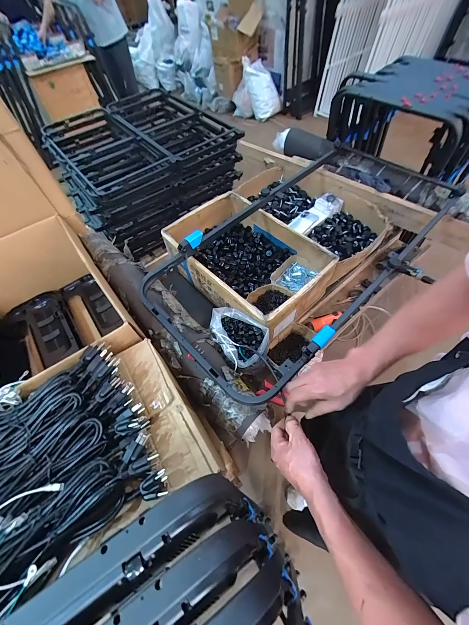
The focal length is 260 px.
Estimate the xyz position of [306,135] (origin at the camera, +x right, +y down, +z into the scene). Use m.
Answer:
(0.366, -0.902, 1.315)

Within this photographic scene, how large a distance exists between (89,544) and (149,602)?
0.213m

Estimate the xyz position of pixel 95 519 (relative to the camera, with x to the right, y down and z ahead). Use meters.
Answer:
(-0.234, 0.348, 0.434)

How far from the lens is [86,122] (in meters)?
2.129

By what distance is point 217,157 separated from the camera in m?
2.079

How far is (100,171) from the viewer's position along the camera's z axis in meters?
1.847

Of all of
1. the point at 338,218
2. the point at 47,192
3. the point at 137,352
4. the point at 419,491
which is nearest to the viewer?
the point at 419,491

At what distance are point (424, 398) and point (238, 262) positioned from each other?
0.791 meters

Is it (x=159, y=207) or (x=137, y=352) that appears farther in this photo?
(x=159, y=207)

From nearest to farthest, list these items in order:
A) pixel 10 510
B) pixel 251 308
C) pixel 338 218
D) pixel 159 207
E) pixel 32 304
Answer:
pixel 10 510
pixel 251 308
pixel 32 304
pixel 338 218
pixel 159 207

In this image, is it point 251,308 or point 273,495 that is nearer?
point 251,308

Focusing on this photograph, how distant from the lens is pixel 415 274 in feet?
3.096

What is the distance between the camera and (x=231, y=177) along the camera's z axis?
6.873 ft

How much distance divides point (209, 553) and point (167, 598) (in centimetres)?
6.0

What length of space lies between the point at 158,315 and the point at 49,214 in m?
0.545

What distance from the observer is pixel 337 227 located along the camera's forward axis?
1073 mm

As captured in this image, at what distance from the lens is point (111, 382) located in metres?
0.519

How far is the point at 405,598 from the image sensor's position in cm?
31.2

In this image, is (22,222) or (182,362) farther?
(22,222)

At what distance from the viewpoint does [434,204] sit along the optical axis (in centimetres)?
93.2

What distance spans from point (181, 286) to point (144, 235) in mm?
1072

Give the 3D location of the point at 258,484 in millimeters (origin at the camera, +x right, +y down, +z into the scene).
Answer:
(108, 780, 1174)

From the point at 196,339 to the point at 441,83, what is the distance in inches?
48.50
